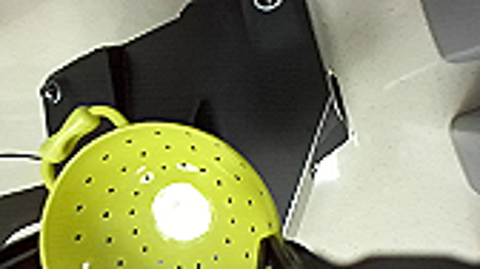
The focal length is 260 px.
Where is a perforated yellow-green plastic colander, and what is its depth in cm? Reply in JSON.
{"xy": [138, 190], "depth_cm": 15.6}
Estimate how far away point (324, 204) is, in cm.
71.0
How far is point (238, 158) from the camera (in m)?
0.149
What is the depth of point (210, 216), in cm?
15.9
